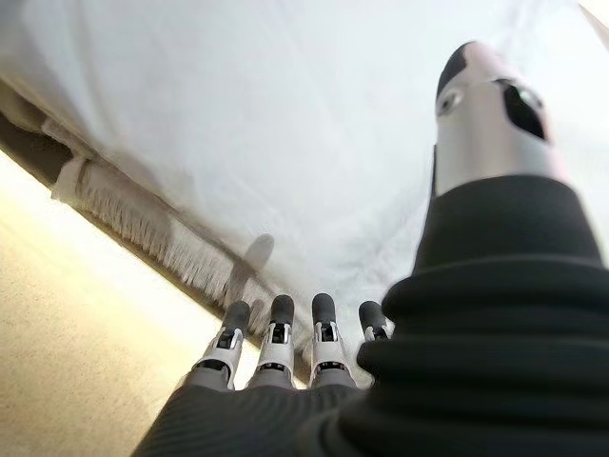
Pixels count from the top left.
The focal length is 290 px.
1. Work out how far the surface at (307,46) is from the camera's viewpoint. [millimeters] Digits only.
228
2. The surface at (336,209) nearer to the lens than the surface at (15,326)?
Yes
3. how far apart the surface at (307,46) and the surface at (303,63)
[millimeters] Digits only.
12
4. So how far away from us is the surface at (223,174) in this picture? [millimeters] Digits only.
272
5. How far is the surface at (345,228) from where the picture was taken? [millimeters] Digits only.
266
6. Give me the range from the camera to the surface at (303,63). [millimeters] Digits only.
237
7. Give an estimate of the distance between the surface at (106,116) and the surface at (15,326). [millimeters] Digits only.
364
